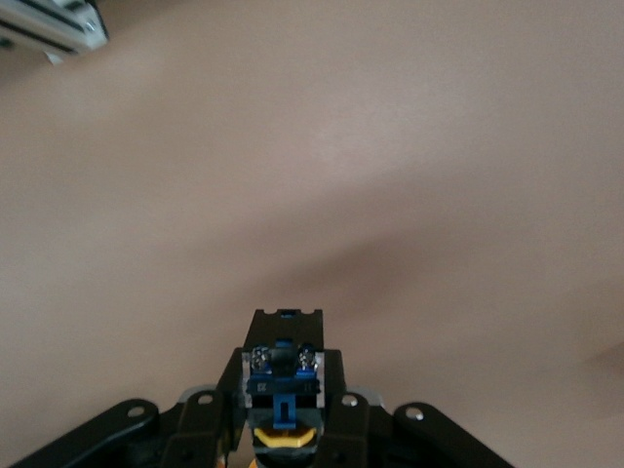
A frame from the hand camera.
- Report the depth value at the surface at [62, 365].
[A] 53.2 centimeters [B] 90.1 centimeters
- A
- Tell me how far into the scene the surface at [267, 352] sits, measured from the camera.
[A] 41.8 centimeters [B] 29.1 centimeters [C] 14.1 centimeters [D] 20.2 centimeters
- C
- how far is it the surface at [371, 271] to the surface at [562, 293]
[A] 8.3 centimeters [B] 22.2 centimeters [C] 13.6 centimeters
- B
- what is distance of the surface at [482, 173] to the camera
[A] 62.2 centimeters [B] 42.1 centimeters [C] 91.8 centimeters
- B
